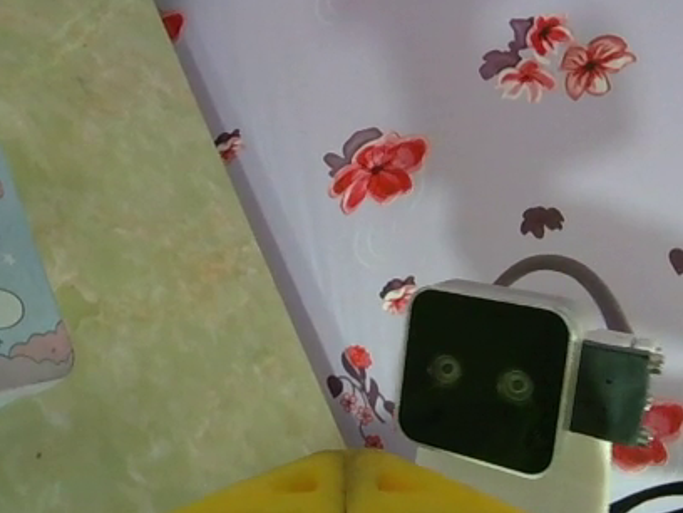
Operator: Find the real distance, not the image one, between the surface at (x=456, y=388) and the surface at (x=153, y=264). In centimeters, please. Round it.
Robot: Approx. 39 centimeters.
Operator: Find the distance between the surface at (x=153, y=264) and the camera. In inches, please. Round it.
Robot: Approx. 20 inches.
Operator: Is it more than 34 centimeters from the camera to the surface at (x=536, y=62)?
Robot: Yes.
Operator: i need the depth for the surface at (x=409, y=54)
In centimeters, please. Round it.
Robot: Approx. 71 centimeters.
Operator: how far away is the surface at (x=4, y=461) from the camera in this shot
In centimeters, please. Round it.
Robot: Approx. 33 centimeters.
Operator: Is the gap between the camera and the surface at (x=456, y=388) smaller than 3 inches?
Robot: No.
